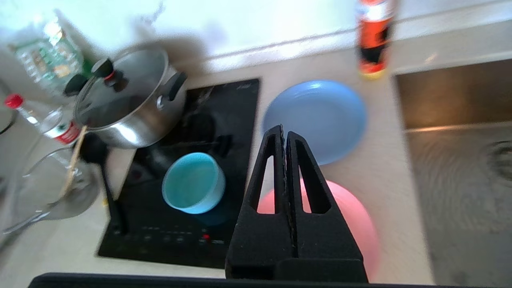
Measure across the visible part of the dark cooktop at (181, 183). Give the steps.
True span ≈ 42.6 cm
Edge pixels: (160, 262), (209, 86)
Apparent span = sqrt((209 - 160)^2 + (262 - 86)^2) = 183 px
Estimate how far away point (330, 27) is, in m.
0.59
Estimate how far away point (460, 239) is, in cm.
54.0
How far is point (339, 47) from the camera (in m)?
0.62
